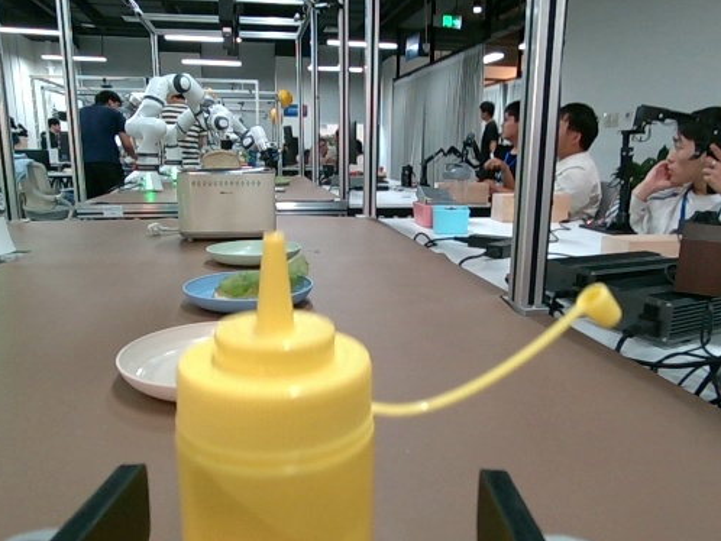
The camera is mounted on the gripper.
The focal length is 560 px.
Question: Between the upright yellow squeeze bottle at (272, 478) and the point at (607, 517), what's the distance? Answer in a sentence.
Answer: The real-world distance between the upright yellow squeeze bottle at (272, 478) and the point at (607, 517) is approximately 294 millimeters.

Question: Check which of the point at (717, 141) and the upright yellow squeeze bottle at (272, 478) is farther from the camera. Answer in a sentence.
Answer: Depth comparison of the point at (717, 141) and the upright yellow squeeze bottle at (272, 478): the farther is the point at (717, 141).

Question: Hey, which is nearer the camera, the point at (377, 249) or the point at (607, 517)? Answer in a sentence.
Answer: Comparing how far the point at (377, 249) and the point at (607, 517) are from the camera, the nearer is the point at (607, 517).

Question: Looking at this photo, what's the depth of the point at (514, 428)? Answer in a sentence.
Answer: From the viewpoint of this photo, the point at (514, 428) is 475 millimeters away.

